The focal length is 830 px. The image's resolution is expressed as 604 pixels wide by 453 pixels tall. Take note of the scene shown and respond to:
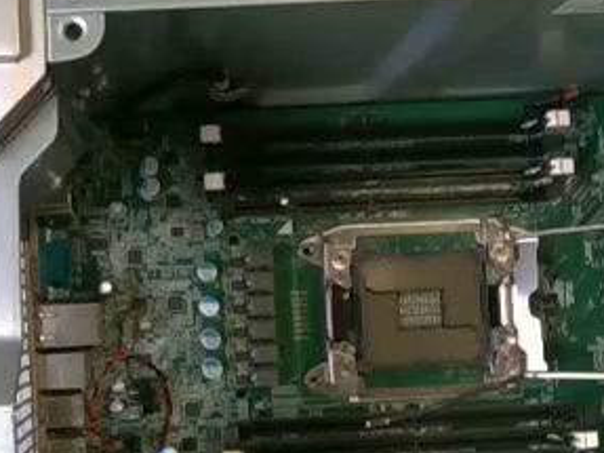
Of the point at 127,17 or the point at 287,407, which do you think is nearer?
the point at 127,17

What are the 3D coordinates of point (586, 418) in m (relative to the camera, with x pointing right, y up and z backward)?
(0.122, -0.084, -0.379)

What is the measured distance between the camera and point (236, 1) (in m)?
0.218

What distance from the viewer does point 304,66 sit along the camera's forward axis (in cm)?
31.5

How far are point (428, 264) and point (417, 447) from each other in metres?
0.080

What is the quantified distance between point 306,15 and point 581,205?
201 mm

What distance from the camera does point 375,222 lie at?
1.226ft

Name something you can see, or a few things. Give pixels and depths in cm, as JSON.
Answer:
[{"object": "processor socket", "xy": [421, 310], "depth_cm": 37.2}, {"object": "green motherboard", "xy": [596, 291], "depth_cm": 38.7}]

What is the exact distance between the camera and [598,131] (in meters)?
0.395

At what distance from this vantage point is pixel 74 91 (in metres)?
0.251

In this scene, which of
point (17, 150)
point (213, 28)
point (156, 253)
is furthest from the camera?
point (156, 253)

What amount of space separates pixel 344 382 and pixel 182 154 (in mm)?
121

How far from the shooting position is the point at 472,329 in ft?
1.226

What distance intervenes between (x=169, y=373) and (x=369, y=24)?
0.576 feet

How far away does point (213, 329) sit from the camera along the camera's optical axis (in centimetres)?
35.3

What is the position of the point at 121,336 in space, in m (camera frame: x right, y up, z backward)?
(-0.078, -0.047, -0.351)

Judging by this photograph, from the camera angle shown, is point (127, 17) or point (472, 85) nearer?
point (127, 17)

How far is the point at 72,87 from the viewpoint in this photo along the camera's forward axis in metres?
0.243
